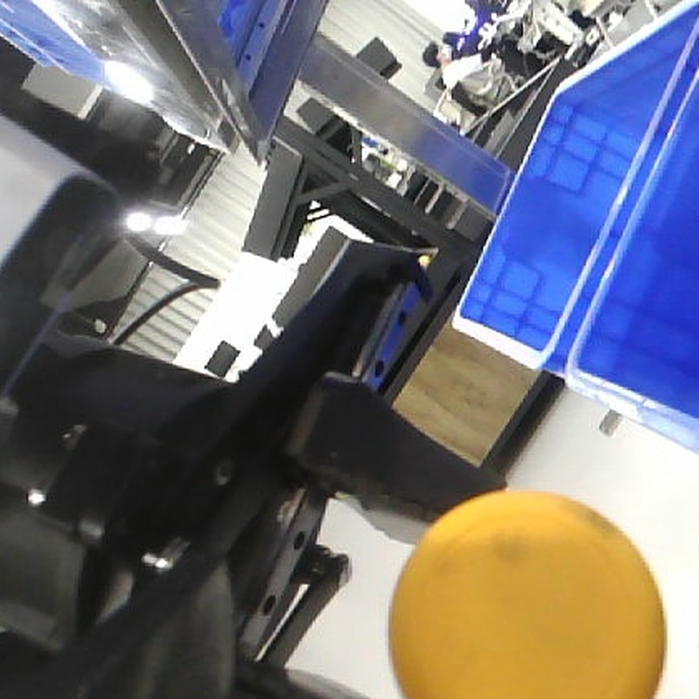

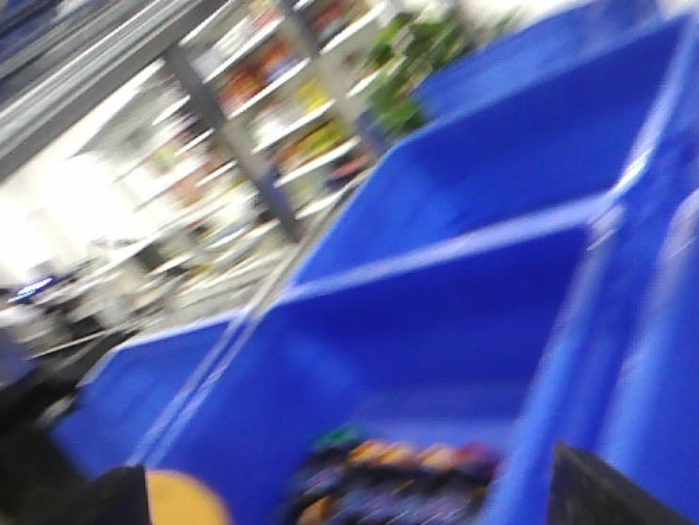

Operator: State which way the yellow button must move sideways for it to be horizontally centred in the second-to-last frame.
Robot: left
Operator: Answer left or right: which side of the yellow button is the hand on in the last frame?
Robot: right
